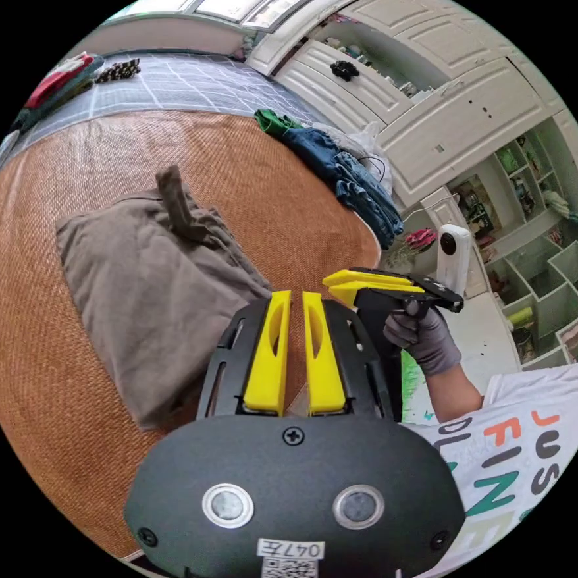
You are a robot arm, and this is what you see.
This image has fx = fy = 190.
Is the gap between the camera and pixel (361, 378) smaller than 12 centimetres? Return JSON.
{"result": true}

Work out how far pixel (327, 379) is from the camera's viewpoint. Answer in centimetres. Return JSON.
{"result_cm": 7.0}

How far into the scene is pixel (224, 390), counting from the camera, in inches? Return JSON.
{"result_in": 2.5}

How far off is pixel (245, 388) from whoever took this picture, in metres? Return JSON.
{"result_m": 0.067}

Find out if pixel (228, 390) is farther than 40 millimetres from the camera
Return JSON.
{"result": true}

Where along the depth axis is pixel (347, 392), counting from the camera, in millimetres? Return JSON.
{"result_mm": 64}

